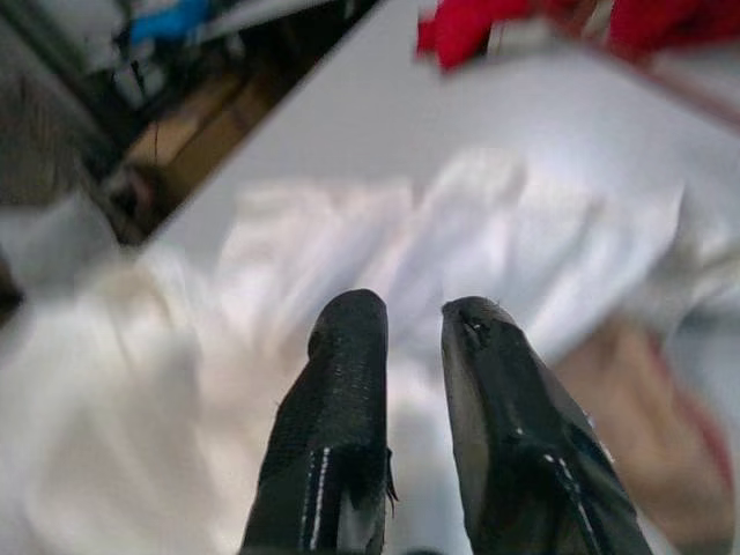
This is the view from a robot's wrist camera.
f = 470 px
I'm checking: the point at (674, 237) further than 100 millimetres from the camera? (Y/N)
Y.
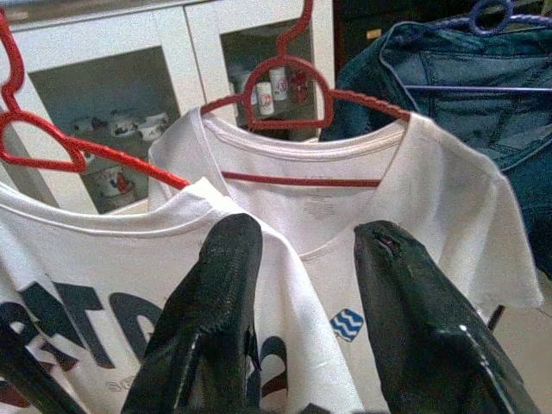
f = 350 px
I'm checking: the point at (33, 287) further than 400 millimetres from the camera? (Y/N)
N.
